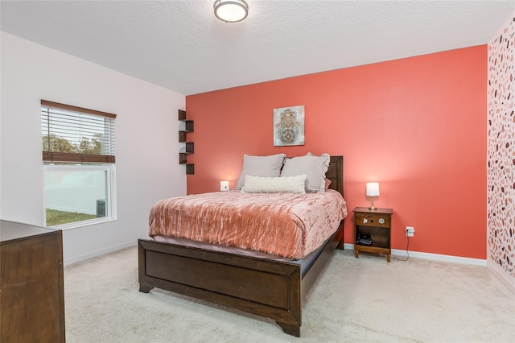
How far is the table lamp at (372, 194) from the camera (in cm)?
316.4
